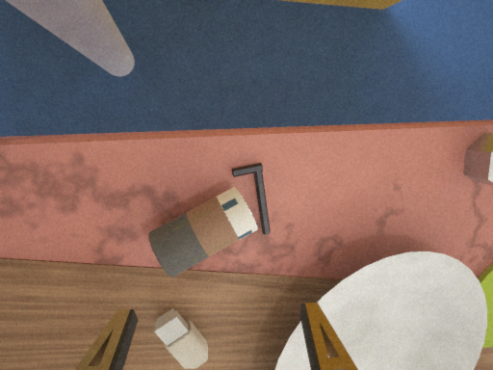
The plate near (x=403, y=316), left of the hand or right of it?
right
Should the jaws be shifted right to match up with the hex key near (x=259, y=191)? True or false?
true
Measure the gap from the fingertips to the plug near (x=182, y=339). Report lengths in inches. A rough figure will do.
3 inches
